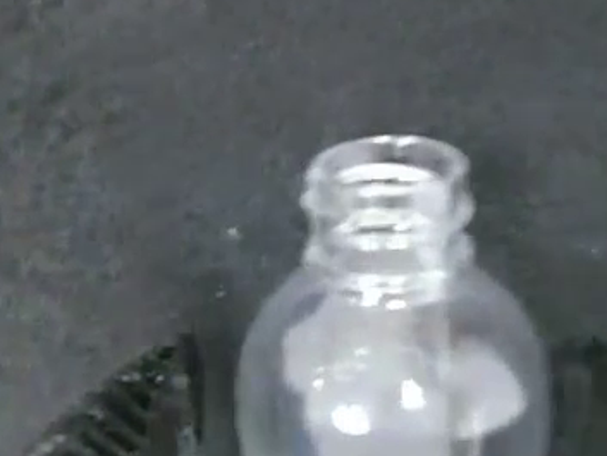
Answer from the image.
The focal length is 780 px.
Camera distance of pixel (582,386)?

~111 mm

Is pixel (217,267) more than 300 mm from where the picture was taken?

no

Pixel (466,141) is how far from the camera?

~117 mm

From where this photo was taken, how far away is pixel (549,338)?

~130 mm

